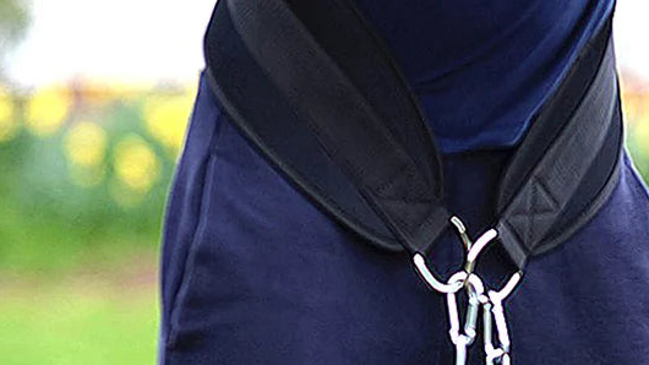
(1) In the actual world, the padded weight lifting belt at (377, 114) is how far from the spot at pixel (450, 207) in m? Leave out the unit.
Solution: 0.10
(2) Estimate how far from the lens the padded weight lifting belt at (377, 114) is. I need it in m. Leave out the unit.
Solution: 2.31
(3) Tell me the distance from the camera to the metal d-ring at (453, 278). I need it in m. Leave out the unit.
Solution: 2.32
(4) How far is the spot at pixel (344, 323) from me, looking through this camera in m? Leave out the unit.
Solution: 2.30
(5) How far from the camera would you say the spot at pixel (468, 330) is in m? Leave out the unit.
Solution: 2.30
